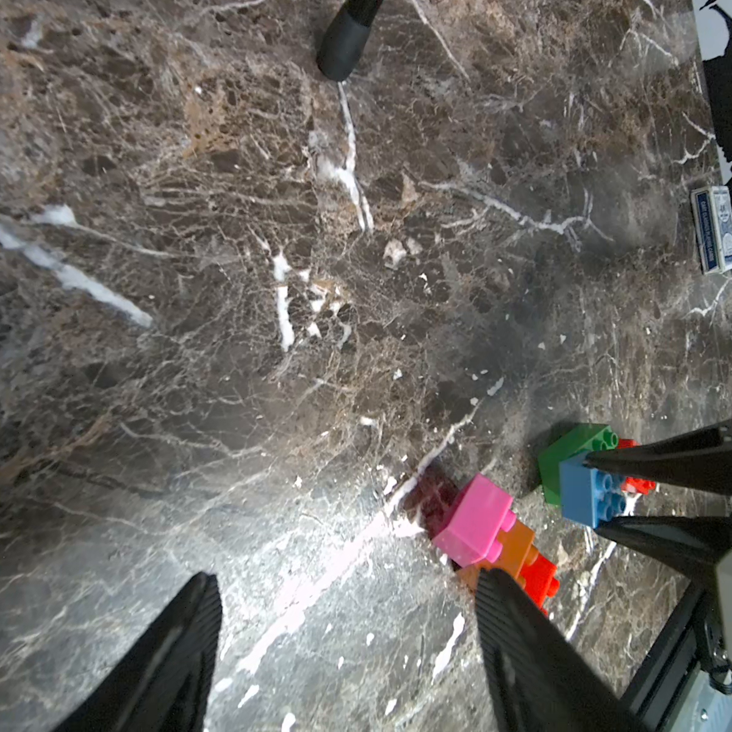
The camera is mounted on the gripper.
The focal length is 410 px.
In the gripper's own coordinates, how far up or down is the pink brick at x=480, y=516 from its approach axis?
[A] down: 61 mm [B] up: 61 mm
[A] down: 61 mm
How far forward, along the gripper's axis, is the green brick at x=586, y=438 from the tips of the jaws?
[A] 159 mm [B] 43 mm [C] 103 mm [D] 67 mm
[A] 159 mm
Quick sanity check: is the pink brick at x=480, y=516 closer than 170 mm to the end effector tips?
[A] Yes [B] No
[A] Yes
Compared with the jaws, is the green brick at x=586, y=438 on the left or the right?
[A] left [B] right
[B] right
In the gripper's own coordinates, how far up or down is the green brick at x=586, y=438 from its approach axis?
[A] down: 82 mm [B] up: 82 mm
[A] down: 82 mm
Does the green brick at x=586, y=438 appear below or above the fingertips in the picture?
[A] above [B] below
[A] above
